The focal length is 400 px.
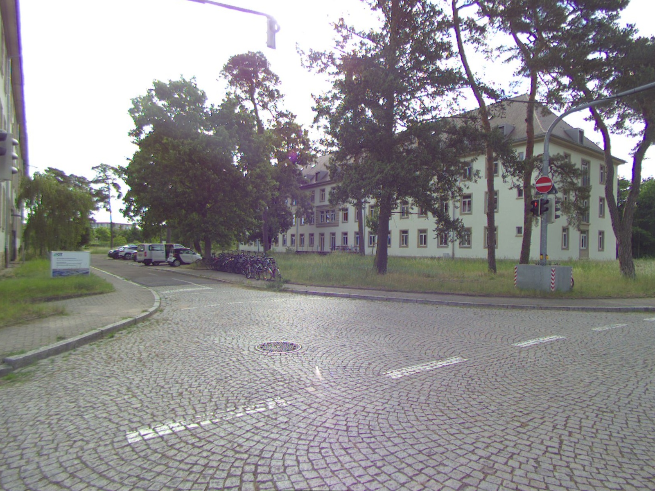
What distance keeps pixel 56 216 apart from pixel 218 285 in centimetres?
2337

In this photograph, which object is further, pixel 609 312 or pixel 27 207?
pixel 27 207

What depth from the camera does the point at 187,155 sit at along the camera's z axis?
979 inches

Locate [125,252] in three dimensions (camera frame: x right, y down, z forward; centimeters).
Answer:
(-2357, 78, 4624)

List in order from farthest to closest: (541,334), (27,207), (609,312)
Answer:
(27,207), (609,312), (541,334)

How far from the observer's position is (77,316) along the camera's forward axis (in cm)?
812

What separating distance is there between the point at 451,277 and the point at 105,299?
1401cm

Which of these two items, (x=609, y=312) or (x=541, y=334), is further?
(x=609, y=312)

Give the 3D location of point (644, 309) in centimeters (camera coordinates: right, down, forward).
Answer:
(892, 175, 1167)

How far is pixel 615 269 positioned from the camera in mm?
19175

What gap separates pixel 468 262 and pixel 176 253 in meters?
23.4

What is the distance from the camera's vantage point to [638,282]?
16862mm

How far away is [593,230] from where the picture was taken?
44980mm

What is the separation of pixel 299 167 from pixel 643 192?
66099mm

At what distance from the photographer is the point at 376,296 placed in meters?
13.5

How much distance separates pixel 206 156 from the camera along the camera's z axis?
25.5 m

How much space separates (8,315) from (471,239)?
138ft

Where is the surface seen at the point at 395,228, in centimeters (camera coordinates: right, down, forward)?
(876, -206, 5245)

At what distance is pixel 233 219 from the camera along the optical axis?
30328mm

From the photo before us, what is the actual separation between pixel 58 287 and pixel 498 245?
127 ft

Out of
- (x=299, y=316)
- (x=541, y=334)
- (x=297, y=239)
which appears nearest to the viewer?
(x=541, y=334)

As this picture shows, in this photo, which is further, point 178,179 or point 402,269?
point 178,179

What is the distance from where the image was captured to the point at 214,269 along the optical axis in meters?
24.6
